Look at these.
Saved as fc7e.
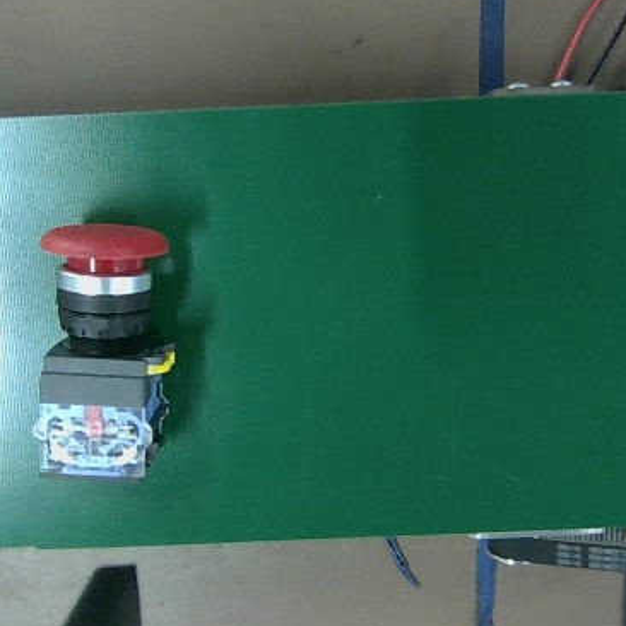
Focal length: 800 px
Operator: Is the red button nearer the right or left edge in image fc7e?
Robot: left
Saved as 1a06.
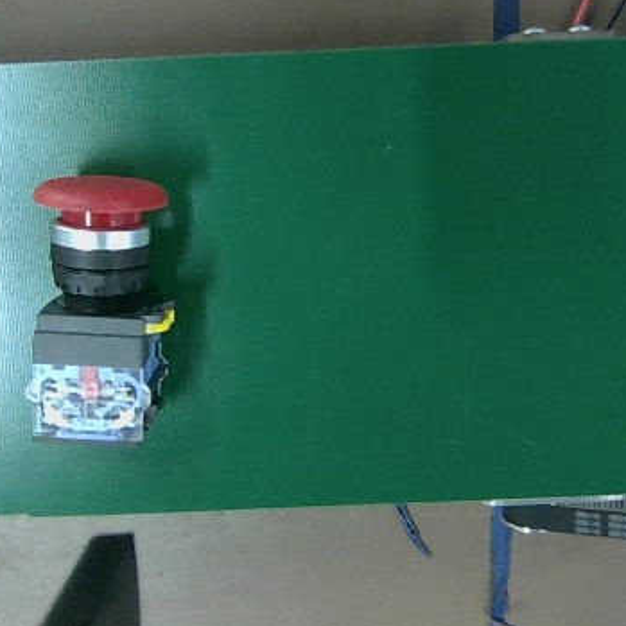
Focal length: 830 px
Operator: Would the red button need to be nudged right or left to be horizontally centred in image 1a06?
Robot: right
